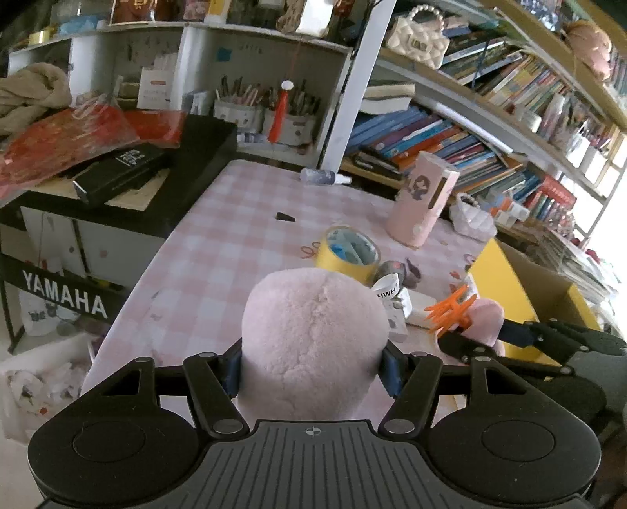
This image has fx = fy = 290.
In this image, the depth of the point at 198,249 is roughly 36.2 cm.
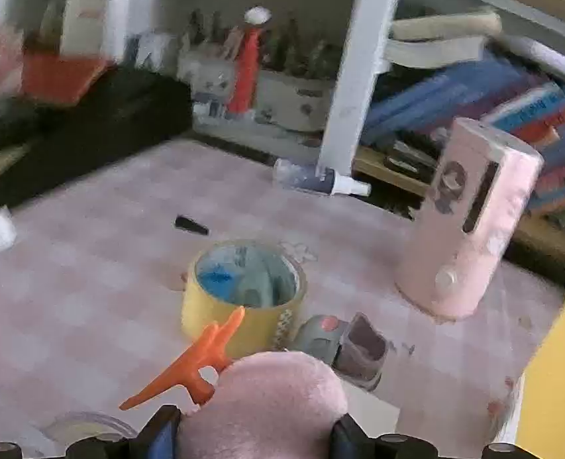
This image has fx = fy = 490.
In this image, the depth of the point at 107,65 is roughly 68.0 cm.
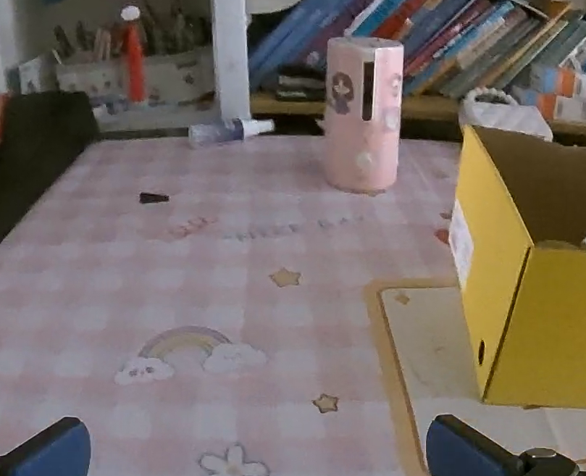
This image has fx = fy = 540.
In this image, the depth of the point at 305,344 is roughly 37.9 cm.
